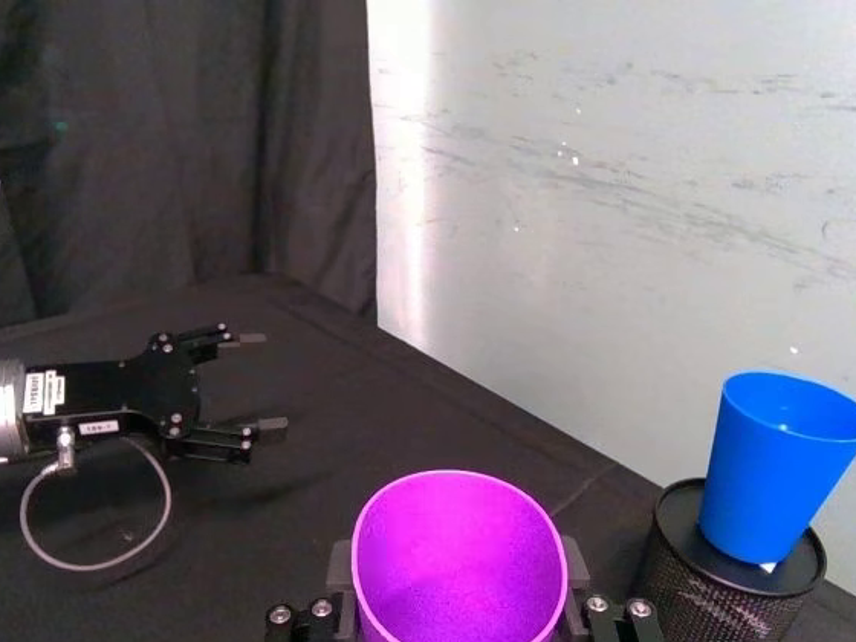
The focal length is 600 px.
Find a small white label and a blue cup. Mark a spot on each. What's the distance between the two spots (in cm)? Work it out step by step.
Small white label: pixel (103, 427), depth ≈ 36.2 cm
Blue cup: pixel (789, 436), depth ≈ 25.7 cm
Gap in the image plane ≈ 34.8 cm
Depth gap = 36.2 - 25.7 = 10.5 cm
Straight-line distance = √(gap in the image plane² + depth gap²) = √(34.8² + 10.5²) = 36.3 cm
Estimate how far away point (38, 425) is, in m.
0.34
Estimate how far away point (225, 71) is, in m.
0.75
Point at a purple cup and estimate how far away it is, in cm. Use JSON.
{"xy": [457, 561], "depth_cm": 17.7}
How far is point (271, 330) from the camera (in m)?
0.72
